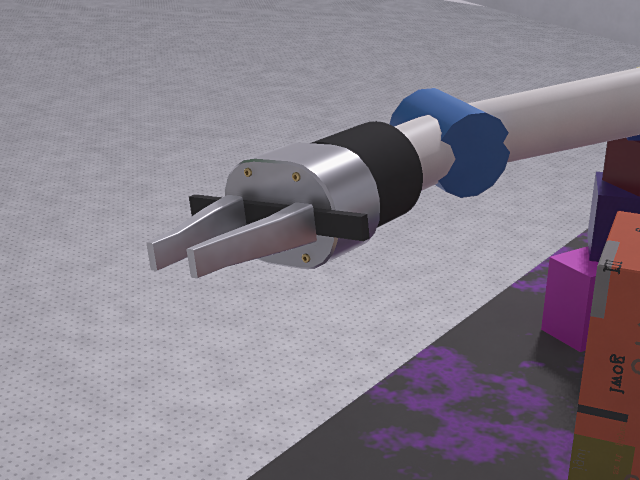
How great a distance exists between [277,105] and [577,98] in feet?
10.633

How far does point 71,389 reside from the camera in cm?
208.1

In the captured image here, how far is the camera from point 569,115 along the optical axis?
68.1 centimetres

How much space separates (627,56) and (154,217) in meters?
2.647

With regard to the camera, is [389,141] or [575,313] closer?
[389,141]

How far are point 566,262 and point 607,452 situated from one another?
1.085 ft

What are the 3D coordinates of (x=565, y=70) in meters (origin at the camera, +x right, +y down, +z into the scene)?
(1.005, -0.694, 4.459)

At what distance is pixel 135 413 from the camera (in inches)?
79.12

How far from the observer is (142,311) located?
238.7 cm

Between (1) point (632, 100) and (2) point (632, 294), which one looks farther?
(1) point (632, 100)

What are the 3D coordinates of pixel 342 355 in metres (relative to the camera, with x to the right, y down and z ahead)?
(0.046, 0.237, 2.230)

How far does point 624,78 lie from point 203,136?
291.2cm

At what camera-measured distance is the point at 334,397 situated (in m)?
2.079

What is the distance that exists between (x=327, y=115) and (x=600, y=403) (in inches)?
130.44

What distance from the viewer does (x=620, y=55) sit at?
15.511 ft

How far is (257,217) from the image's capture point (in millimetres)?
581

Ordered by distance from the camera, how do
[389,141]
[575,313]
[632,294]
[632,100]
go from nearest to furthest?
[632,294] < [389,141] < [632,100] < [575,313]

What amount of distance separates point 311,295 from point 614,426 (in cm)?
197.1

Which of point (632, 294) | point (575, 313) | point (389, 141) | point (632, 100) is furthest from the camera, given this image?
point (575, 313)

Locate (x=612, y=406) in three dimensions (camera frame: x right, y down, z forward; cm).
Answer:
(13.8, 7.9, 51.4)

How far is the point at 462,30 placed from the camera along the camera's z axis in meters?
5.111

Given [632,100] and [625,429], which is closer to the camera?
[625,429]

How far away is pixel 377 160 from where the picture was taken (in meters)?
0.601
